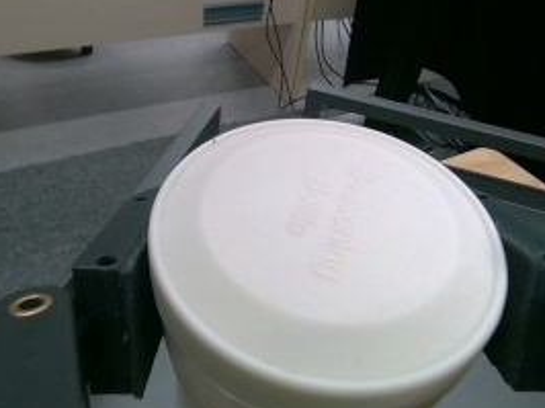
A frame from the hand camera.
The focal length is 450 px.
Measured across, the white lid at x=324, y=245 comes to 6 centimetres.
